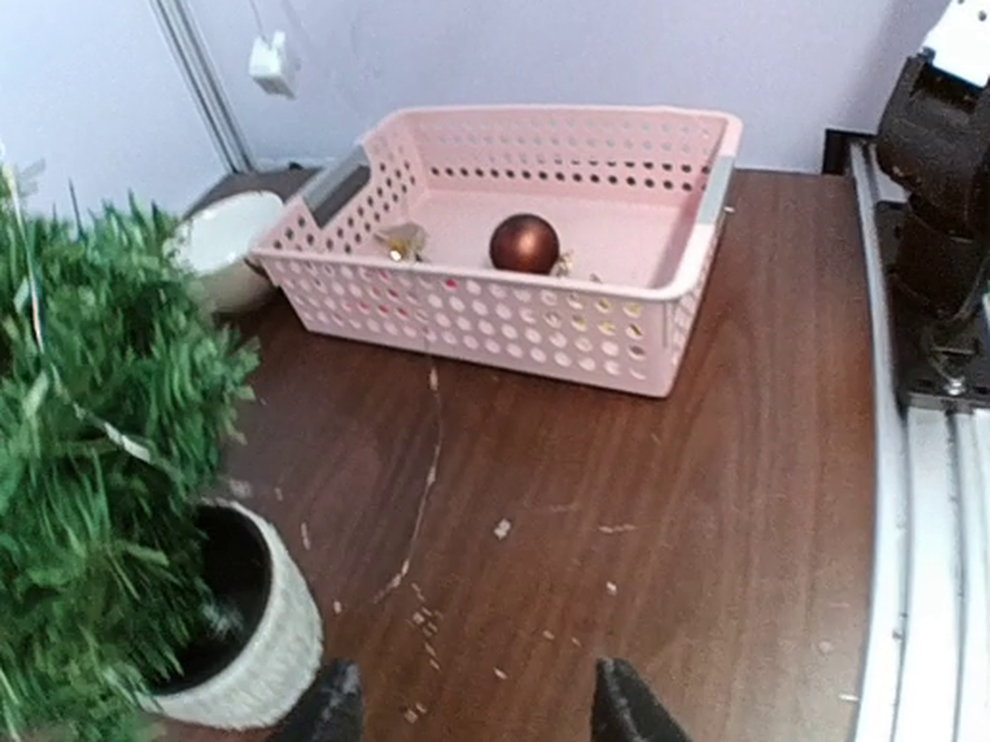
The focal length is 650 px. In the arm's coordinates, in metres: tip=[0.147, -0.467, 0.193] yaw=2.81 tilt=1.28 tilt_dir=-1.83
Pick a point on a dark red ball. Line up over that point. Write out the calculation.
Dark red ball: at (524, 244)
Spot straight below the gripper: below the image
Error right in the image ~ 0.002 m
Error up in the image ~ 0.326 m
Image right, in the arm's axes = (cos(yaw), sin(yaw)) = (cos(2.81), sin(2.81)) = (-0.946, 0.326)
Image up, in the arm's axes = (-sin(yaw), cos(yaw)) = (-0.326, -0.946)
Move = error right * image right + error up * image up = 0.002 * (-0.946, 0.326) + 0.326 * (-0.326, -0.946) = (-0.108, -0.308) m
Target = tip + move = (0.147, -0.467) + (-0.108, -0.308) = (0.039, -0.775) m
Distance to move = sqrt((-0.108)**2 + (-0.308)**2) = 0.326 m
Lined up already (within 0.02 m)? 0.326 >= 0.02, so no
